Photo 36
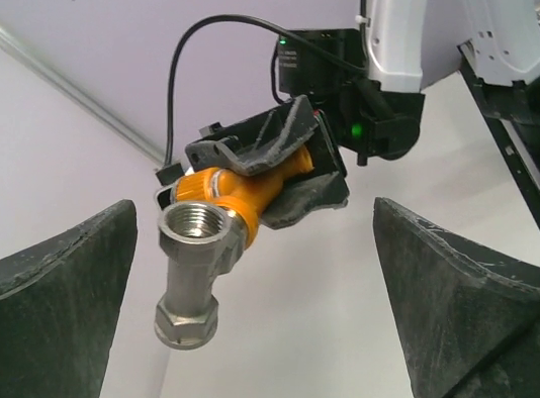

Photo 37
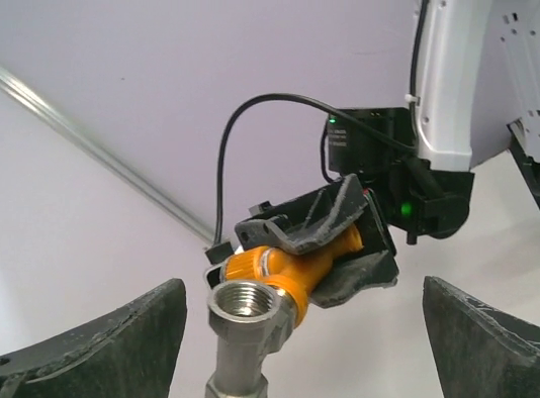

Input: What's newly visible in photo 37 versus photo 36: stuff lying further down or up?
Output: up
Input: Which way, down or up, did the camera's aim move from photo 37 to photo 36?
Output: down
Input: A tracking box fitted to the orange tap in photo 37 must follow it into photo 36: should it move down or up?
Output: up
